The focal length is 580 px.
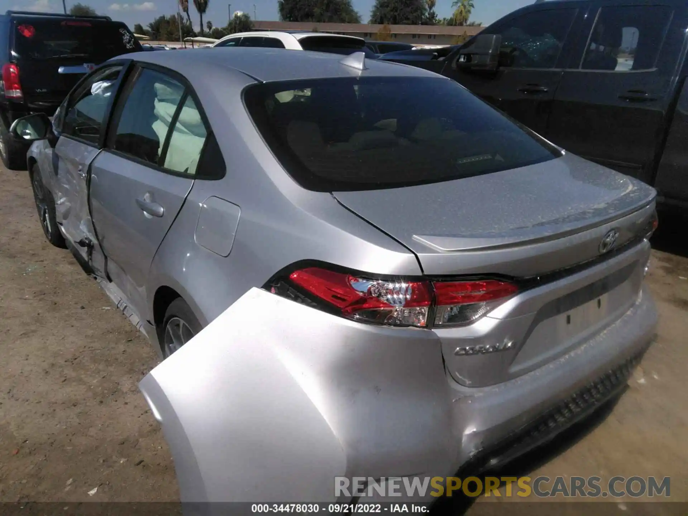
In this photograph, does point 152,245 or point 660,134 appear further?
point 660,134

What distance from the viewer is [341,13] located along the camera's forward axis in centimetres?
6284

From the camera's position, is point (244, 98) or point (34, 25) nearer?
point (244, 98)

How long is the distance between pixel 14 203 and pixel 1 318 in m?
2.89

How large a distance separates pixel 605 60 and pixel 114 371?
14.0ft

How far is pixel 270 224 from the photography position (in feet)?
5.89

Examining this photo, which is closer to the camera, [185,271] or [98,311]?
[185,271]

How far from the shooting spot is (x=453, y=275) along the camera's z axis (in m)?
1.57

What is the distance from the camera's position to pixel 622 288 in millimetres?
2111

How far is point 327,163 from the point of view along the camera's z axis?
2.02 meters

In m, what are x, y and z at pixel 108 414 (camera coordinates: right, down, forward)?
(-1.10, 0.73, 2.69)

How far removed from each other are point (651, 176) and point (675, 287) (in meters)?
0.85

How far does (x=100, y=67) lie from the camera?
3412 mm

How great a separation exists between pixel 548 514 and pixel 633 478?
449 mm

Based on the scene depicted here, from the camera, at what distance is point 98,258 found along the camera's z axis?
3.27 m

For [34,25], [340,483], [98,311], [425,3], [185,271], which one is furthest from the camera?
[425,3]

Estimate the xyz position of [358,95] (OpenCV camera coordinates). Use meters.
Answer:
(0.06, -0.70, 2.47)

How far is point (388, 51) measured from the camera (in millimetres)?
14188

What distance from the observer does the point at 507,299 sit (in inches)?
64.4

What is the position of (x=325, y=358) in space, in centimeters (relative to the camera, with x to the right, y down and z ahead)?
(-5, 27, 157)

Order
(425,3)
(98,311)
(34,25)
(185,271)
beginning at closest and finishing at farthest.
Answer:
(185,271) → (98,311) → (34,25) → (425,3)

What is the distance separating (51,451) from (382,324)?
175 cm

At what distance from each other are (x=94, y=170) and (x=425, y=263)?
2.13 meters
